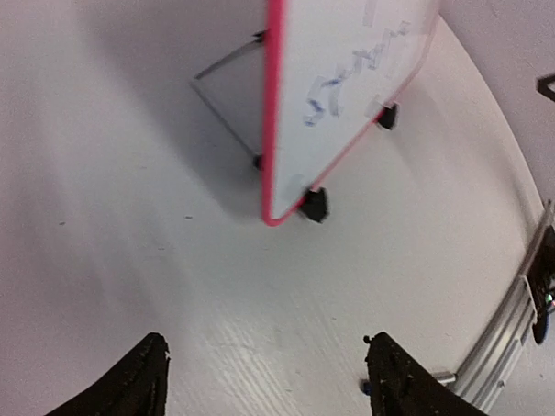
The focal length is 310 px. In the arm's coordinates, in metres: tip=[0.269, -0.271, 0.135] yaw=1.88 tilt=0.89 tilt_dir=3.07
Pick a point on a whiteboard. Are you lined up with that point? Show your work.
Whiteboard: at (347, 41)
Where the gripper would land if it went straight down: (196, 322)
Error right in the picture ≈ 0.041 m
Error up in the picture ≈ 0.143 m
Picture right, in the arm's axes = (cos(yaw), sin(yaw)) = (cos(1.88), sin(1.88)) = (-0.304, 0.953)
Picture up, in the arm's axes = (-sin(yaw), cos(yaw)) = (-0.953, -0.304)
Move = error right × picture right + error up × picture up = 0.041 × (-0.304, 0.953) + 0.143 × (-0.953, -0.304) = (-0.149, -0.004) m
Goal = tip + move = (0.269, -0.271) + (-0.149, -0.004) = (0.120, -0.275) m
Distance to move = √((-0.149)² + (-0.004)²) = 0.149 m
Lined up (within 0.02 m)? 0.149 ≥ 0.02, so no
